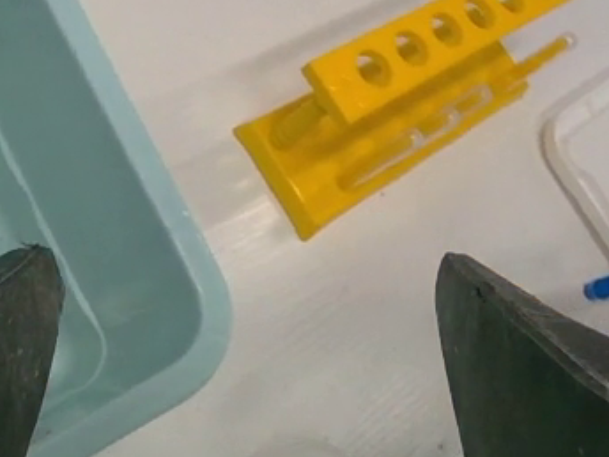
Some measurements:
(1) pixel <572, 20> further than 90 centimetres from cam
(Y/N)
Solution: N
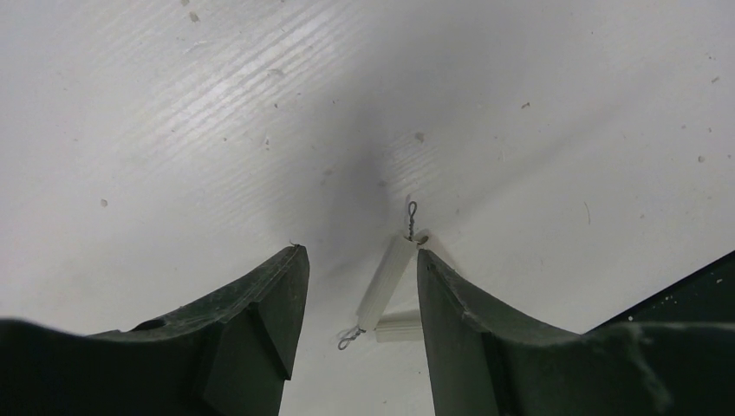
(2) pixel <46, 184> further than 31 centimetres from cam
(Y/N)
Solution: N
